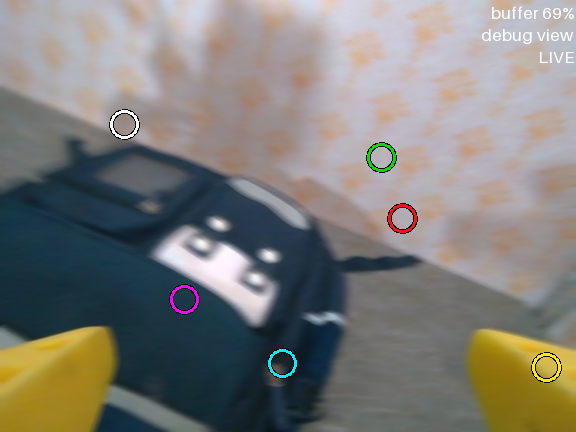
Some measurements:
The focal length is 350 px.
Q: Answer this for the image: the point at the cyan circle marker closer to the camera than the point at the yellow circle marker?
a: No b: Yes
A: a: No
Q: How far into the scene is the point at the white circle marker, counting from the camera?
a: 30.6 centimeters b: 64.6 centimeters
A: b: 64.6 centimeters
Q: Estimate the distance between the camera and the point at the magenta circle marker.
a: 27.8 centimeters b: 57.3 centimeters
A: a: 27.8 centimeters
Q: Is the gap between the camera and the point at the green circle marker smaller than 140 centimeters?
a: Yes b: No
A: a: Yes
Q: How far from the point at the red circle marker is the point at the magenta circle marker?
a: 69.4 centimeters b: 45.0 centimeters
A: b: 45.0 centimeters
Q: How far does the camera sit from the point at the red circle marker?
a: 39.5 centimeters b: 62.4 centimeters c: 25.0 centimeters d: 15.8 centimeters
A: b: 62.4 centimeters
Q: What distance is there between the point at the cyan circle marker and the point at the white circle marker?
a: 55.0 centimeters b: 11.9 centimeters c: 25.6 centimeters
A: a: 55.0 centimeters
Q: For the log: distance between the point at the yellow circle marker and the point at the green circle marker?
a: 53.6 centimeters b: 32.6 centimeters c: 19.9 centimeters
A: a: 53.6 centimeters
